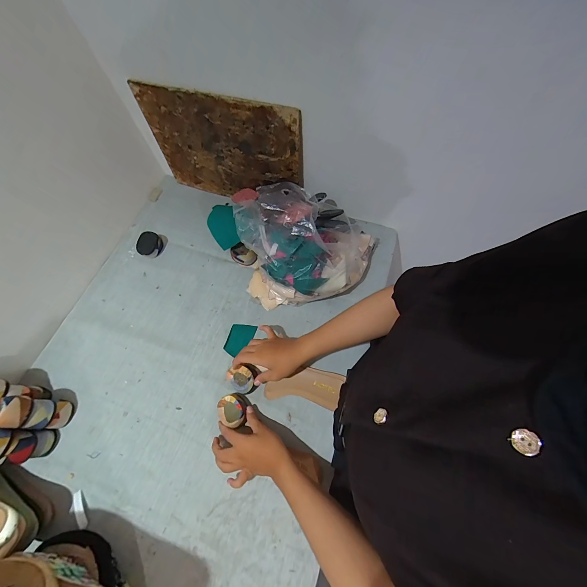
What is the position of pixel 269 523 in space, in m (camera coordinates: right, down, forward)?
(-0.041, 0.393, 0.463)

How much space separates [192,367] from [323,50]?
1.964ft

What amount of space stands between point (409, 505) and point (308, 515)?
0.748 feet

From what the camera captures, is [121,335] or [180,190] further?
[180,190]

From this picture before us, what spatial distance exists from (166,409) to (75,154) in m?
0.65

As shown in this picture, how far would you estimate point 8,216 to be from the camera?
0.59 m

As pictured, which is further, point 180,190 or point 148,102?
point 180,190

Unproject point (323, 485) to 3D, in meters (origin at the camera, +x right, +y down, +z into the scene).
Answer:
(0.050, 0.328, 0.464)

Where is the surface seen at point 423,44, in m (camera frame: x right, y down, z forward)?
(0.141, -0.269, 0.294)

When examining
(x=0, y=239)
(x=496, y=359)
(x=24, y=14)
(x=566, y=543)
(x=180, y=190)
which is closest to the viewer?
(x=566, y=543)

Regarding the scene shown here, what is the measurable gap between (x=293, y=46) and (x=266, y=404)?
61.4 centimetres

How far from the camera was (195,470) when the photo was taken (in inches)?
19.89

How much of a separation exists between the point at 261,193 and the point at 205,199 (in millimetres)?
337

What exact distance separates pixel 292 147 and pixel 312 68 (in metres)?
0.14

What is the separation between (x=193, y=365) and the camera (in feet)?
1.89

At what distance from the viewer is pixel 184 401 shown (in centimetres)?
54.9

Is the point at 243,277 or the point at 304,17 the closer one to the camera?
the point at 304,17

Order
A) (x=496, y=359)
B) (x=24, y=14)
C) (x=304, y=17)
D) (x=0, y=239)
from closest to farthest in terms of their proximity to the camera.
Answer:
(x=496, y=359) → (x=304, y=17) → (x=24, y=14) → (x=0, y=239)

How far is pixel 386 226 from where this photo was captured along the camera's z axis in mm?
686

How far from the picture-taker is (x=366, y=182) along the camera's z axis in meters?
0.57

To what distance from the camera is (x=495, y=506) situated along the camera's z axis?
162 millimetres

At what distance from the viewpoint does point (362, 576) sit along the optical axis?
11.73 inches

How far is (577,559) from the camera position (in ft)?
0.44
